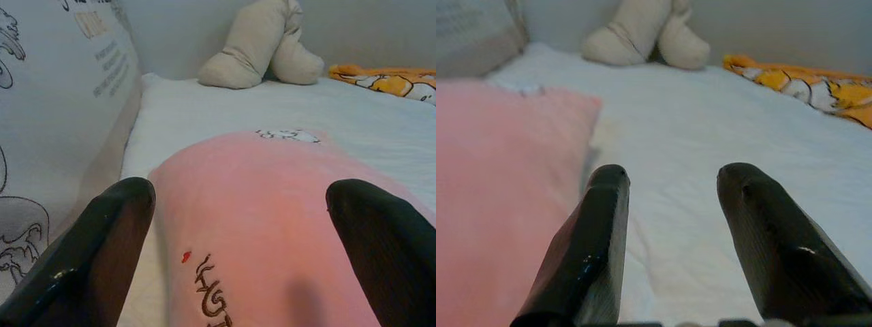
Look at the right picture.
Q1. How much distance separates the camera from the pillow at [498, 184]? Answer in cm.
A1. 21.3

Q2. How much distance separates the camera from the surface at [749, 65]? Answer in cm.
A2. 114.6

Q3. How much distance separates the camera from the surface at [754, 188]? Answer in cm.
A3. 7.8

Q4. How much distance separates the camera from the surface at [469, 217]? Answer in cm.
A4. 18.3

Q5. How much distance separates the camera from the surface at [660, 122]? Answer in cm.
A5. 59.6

